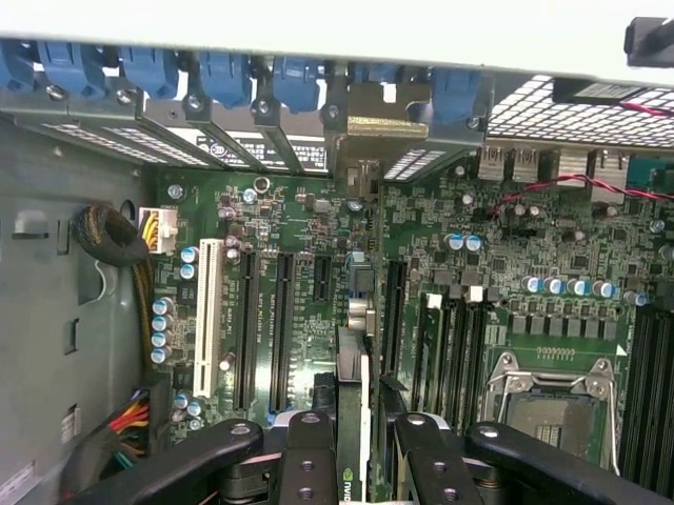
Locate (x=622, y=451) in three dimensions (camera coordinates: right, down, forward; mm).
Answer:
(167, 113, 239)

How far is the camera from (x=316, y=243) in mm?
231

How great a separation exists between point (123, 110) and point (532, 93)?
12.7cm

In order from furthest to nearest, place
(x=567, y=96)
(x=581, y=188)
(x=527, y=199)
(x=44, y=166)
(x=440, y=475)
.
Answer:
(x=527, y=199), (x=581, y=188), (x=44, y=166), (x=567, y=96), (x=440, y=475)

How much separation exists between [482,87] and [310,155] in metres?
0.079

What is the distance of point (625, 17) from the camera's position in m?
0.079

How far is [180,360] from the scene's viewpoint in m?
0.233

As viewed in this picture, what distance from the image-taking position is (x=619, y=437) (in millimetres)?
238

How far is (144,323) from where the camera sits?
0.229 metres

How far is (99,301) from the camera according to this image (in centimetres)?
19.3

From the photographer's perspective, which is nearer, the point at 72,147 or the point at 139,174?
the point at 72,147

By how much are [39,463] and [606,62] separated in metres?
0.221

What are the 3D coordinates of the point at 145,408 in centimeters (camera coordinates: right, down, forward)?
(-9.8, 7.8, 21.1)

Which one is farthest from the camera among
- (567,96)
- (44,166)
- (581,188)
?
(581,188)

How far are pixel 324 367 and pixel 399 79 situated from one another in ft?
0.545

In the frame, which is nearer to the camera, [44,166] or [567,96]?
[567,96]

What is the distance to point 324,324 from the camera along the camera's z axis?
0.766 ft

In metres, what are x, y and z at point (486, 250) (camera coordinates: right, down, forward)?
(0.084, -0.004, 0.231)

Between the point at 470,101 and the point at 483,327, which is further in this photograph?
the point at 483,327

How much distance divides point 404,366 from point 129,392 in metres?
0.153

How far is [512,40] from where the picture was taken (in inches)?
3.12

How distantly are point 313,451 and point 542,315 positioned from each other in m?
0.191

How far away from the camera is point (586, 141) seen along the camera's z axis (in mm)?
190
